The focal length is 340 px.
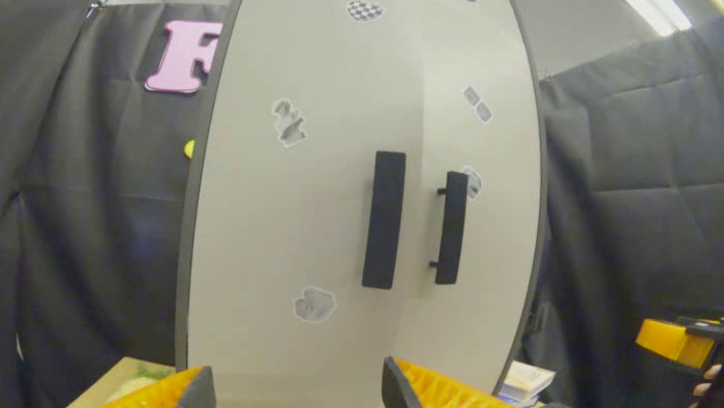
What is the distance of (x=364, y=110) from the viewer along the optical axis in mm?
345

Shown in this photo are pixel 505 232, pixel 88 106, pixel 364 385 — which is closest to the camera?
pixel 364 385

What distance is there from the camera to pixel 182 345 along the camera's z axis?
13.02 inches

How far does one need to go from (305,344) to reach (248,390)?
0.11m

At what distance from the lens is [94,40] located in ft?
2.38

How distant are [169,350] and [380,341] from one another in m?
0.82

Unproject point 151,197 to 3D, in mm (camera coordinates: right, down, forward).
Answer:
(-594, -22, 802)

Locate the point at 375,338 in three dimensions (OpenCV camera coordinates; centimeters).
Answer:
(2.1, 16.4, 33.2)

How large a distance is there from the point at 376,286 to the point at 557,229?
3.916 feet

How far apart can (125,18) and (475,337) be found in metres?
1.47

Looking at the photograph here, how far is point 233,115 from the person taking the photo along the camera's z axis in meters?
0.37

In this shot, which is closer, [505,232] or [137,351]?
[505,232]

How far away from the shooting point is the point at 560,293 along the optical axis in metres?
1.20

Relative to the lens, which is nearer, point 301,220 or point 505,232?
point 301,220

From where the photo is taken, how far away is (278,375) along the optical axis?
328 mm

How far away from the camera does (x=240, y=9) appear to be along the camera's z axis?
0.40m

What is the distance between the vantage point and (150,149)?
31.95 inches

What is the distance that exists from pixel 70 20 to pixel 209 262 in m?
1.18

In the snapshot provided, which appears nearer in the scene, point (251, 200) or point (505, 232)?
point (251, 200)

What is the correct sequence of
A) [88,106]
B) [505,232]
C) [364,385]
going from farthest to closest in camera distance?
[88,106] > [505,232] > [364,385]

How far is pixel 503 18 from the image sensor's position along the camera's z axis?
1.809ft

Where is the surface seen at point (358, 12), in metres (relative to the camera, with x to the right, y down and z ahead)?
(0.008, -0.272, 0.354)

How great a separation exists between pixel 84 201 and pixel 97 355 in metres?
0.56
